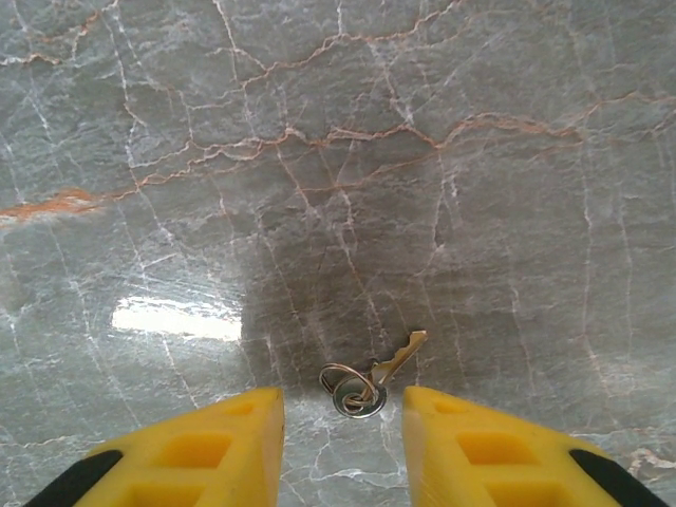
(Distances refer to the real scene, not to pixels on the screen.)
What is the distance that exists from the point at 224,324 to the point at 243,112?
5.2cm

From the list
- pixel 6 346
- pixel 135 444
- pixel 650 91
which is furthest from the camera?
pixel 6 346

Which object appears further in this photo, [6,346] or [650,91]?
[6,346]

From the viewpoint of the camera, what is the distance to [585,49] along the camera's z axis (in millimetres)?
85

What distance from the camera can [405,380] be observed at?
106mm

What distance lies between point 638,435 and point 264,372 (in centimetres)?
9.9

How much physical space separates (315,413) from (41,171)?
0.090 metres

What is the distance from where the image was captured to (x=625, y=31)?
0.084 m

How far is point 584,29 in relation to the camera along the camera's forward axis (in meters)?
0.084

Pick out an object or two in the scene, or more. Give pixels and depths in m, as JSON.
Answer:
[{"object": "table", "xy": [318, 158], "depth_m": 0.093}]

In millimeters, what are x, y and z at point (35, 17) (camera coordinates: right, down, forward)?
(-66, -50, 88)

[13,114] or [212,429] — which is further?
[13,114]

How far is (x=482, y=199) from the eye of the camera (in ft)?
0.307

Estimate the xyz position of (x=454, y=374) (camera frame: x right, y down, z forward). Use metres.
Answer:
(0.029, 0.032, 0.105)

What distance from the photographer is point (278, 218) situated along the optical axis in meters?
0.097

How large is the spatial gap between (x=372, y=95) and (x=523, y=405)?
0.086m

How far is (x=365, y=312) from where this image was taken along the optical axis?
10.2 centimetres

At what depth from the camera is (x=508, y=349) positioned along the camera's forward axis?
102mm
